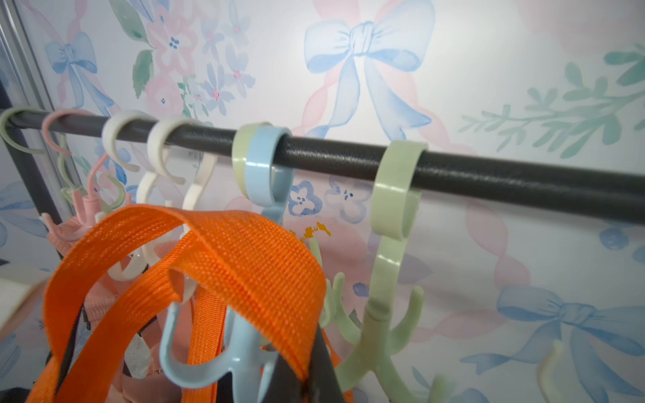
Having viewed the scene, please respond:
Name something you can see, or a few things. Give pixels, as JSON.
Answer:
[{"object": "pale blue hook", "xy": [216, 363]}]

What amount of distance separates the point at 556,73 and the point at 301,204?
1.011 ft

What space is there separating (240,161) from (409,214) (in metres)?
0.08

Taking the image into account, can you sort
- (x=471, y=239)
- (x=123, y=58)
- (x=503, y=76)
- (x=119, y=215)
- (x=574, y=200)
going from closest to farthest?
1. (x=574, y=200)
2. (x=119, y=215)
3. (x=503, y=76)
4. (x=471, y=239)
5. (x=123, y=58)

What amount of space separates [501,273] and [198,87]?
493 mm

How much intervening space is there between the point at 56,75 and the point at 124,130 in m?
0.53

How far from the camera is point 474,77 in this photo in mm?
234

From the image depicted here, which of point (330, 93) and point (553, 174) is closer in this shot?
point (553, 174)

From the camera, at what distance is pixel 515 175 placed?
0.08m

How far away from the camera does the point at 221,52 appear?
12.91 inches

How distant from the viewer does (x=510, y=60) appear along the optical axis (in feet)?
0.72

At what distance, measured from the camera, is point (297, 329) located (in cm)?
7.3

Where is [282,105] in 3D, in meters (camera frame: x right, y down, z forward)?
(-0.037, -0.127, 0.321)

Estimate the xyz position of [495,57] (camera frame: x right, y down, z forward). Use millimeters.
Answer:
(187, -134, 224)

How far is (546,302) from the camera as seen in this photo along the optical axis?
269 mm

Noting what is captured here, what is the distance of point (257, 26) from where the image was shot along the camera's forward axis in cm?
29.8

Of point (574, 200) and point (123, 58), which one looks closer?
point (574, 200)

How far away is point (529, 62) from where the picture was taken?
0.708ft
